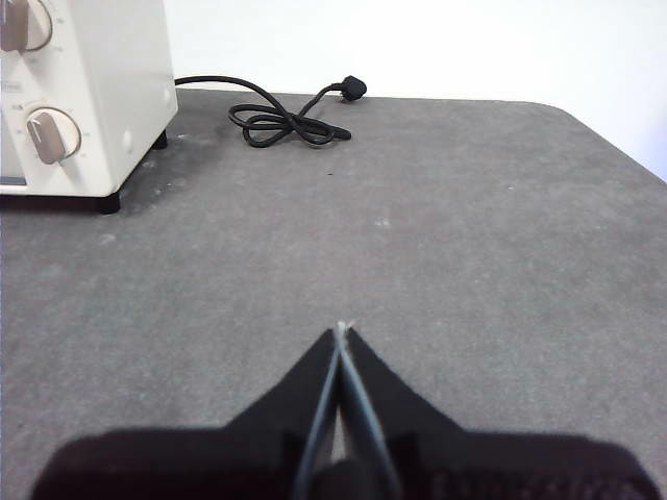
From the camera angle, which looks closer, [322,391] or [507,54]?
[322,391]

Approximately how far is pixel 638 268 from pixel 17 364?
442 millimetres

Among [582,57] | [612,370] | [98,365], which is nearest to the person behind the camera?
[98,365]

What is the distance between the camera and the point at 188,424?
239 millimetres

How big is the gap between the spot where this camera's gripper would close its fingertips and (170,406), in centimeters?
15.6

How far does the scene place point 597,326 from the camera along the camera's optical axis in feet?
1.054

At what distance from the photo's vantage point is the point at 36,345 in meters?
0.275

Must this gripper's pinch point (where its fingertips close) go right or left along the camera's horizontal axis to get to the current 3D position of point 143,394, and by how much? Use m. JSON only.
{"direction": "left", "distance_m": 0.106}

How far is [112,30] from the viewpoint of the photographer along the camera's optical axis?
1.154 ft

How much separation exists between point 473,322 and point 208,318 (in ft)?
0.575

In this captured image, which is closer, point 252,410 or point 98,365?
point 252,410

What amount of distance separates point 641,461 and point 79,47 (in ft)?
1.342

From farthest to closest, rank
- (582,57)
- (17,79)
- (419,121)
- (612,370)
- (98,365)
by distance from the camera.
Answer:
(582,57)
(419,121)
(17,79)
(612,370)
(98,365)

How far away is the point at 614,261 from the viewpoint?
38.9cm

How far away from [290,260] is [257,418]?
0.927ft

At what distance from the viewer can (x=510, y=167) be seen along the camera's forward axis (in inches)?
21.34

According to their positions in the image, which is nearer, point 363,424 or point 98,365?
point 363,424

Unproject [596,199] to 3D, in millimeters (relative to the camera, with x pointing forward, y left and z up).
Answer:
(486, -262, 50)

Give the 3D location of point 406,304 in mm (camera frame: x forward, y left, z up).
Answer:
(328, -46, -39)

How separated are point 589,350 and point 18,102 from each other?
415mm

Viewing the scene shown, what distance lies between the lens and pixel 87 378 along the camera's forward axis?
258 millimetres

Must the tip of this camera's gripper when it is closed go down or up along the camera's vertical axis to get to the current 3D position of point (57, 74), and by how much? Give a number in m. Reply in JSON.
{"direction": "up", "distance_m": 0.142}

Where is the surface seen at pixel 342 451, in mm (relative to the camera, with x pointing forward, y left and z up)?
(232, 0, -100)

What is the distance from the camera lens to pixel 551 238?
0.415 meters

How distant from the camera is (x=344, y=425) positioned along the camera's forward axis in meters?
0.114

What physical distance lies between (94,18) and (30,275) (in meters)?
0.183

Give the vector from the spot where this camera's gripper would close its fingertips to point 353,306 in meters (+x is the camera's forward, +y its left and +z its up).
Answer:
(0.188, -0.008, -0.014)
